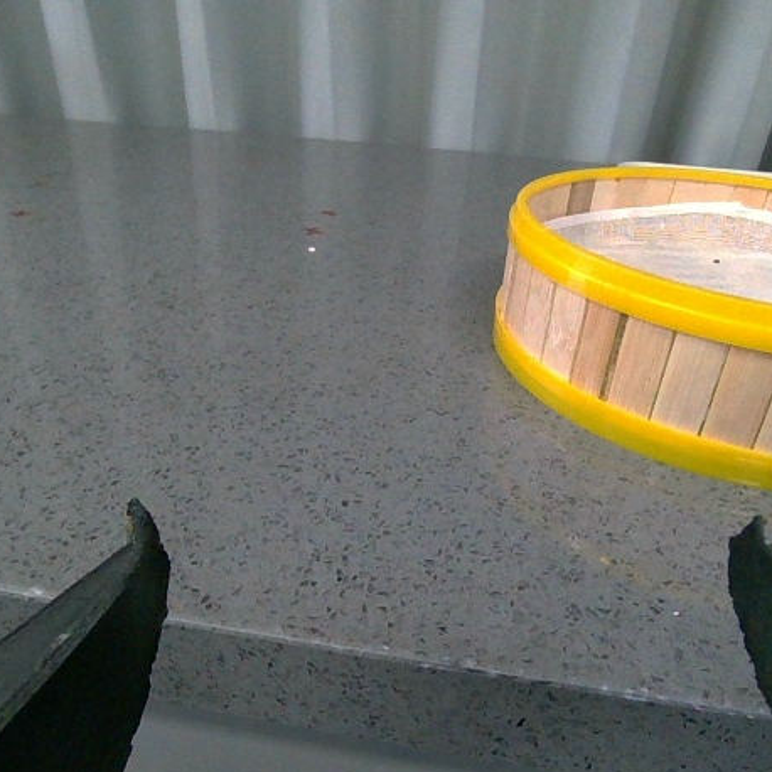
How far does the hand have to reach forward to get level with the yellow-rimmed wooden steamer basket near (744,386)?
approx. 123 millimeters
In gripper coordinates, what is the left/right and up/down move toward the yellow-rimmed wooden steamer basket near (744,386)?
right 114 millimeters and down 36 millimeters
